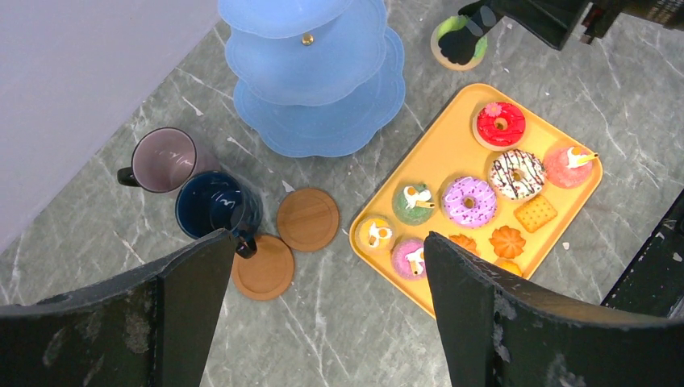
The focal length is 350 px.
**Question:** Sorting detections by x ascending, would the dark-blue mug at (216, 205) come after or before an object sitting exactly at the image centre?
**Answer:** before

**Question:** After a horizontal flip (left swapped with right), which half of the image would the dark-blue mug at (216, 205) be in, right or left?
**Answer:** right

